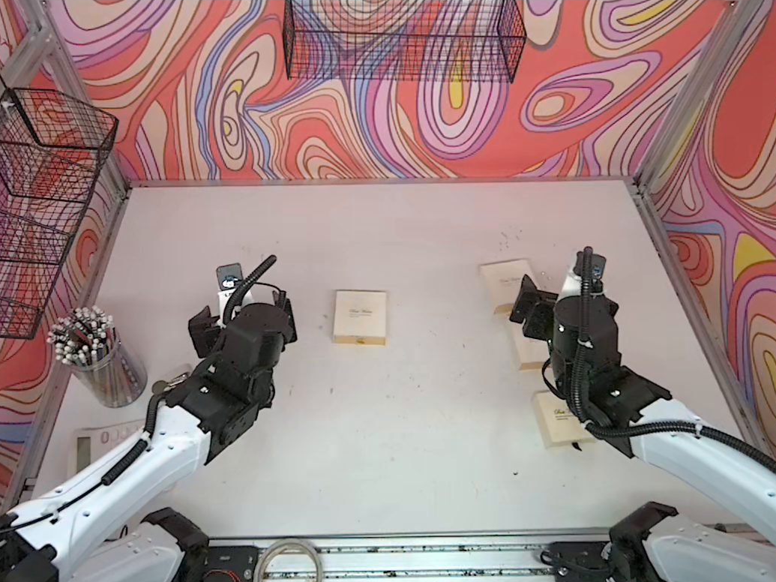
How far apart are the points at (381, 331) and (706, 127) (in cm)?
74.1
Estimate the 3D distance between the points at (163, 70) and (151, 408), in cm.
71.4
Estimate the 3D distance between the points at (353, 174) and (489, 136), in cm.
31.1
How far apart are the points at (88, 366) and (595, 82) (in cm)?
102.7
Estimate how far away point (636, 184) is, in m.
1.254
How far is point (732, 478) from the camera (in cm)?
49.3
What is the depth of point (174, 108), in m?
1.115
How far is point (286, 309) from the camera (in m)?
0.768
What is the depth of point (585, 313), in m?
0.633
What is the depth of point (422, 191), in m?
1.257
